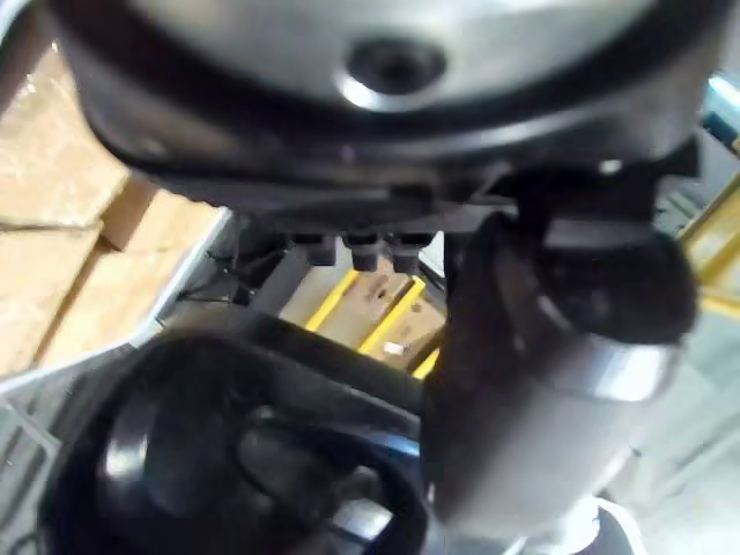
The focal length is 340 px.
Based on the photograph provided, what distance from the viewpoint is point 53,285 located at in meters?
0.422

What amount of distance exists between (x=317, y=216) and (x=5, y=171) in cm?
40.6

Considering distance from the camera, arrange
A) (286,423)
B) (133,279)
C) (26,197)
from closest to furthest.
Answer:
1. (286,423)
2. (26,197)
3. (133,279)

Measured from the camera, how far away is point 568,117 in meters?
0.040

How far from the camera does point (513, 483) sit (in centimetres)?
6.2

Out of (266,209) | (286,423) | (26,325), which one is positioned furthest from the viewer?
(26,325)

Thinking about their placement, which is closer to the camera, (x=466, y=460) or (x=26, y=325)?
(x=466, y=460)

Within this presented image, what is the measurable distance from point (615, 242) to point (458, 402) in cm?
3.6

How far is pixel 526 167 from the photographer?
0.151 feet

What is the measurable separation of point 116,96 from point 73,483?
15.6cm

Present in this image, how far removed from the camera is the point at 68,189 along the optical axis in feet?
1.149

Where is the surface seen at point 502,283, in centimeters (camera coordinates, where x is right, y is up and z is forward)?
(1.6, 0.2, 4.8)

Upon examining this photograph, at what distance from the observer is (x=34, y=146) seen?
296 mm

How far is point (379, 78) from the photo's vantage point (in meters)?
0.040

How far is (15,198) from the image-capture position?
312 millimetres

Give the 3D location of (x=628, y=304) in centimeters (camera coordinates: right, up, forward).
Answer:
(3.0, -0.1, 4.3)

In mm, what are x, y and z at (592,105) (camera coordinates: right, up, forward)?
(23, 22, 39)

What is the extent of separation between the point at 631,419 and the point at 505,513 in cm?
3.5

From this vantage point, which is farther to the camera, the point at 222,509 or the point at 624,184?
the point at 222,509

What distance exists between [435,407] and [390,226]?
0.126 ft

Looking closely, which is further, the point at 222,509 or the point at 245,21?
the point at 222,509

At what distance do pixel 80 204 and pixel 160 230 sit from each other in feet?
0.482

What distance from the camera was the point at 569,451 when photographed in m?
0.052
